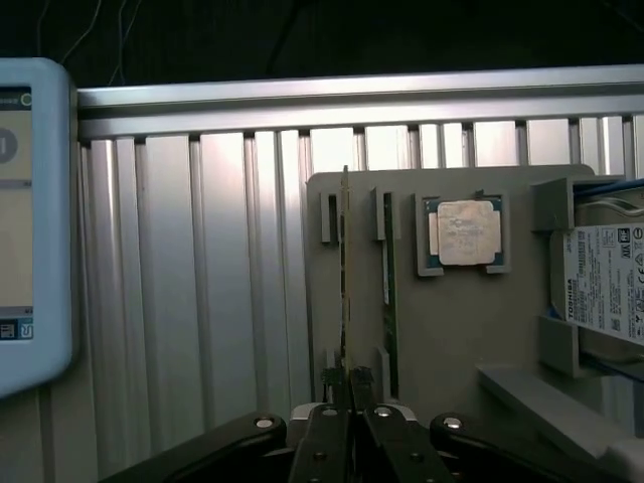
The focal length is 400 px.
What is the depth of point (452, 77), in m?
0.289
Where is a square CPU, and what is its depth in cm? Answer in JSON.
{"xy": [468, 231], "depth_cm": 26.7}
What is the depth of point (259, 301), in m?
0.287
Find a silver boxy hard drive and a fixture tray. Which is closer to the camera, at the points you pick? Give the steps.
Silver boxy hard drive: pixel (609, 283), depth ≈ 21.8 cm
Fixture tray: pixel (453, 333), depth ≈ 28.1 cm
Comparison: 21.8 < 28.1
Closer: silver boxy hard drive
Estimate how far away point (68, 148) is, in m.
0.260
